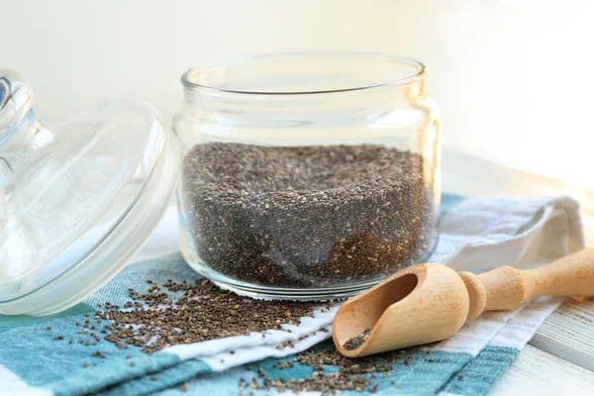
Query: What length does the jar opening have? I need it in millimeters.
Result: close to 106 mm
